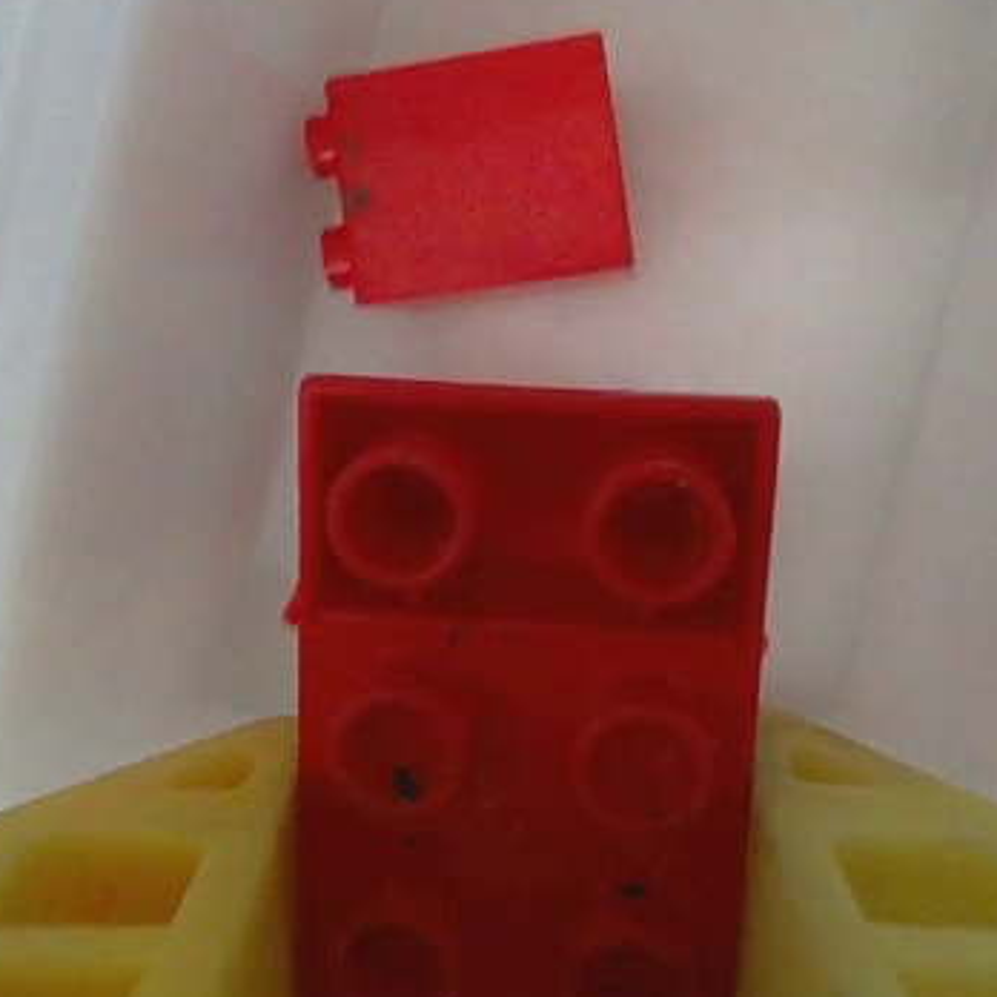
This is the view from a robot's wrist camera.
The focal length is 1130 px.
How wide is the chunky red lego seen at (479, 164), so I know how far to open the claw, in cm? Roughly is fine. 4 cm
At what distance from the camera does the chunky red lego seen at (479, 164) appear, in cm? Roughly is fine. 15 cm
